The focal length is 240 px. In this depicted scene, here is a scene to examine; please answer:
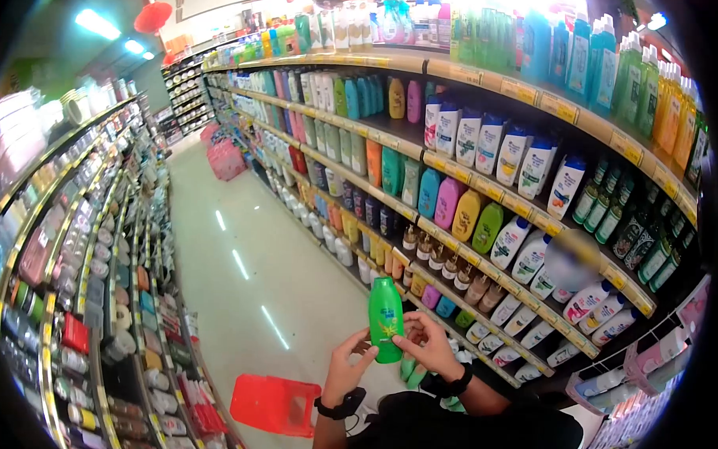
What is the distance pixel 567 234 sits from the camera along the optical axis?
450 millimetres

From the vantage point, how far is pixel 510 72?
45.0 centimetres

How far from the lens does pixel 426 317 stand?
399mm

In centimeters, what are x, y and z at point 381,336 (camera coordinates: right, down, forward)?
(4.1, 19.7, 39.5)

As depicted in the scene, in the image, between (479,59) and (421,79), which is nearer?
(479,59)

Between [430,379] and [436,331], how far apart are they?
0.121 meters

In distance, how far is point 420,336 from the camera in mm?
425

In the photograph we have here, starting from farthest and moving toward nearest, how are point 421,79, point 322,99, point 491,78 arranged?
1. point 322,99
2. point 421,79
3. point 491,78

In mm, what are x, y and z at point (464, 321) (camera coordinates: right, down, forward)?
(547, 506, 1107)

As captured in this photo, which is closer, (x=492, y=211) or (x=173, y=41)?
(x=492, y=211)

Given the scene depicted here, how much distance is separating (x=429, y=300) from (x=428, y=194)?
2.152 ft

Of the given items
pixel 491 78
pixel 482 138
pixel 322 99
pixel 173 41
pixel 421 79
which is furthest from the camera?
pixel 173 41

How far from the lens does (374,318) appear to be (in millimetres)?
402

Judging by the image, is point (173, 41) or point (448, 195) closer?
point (448, 195)

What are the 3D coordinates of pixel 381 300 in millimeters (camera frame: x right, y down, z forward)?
(39, 130, 402)

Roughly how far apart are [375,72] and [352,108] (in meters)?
0.182

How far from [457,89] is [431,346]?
646 mm

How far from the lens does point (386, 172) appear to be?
0.935 metres

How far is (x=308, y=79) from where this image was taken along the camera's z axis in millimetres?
973

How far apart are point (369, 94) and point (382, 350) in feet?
2.886

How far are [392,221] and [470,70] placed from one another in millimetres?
761

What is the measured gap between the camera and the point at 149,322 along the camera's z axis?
990mm

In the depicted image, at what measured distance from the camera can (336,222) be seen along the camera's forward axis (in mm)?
1661
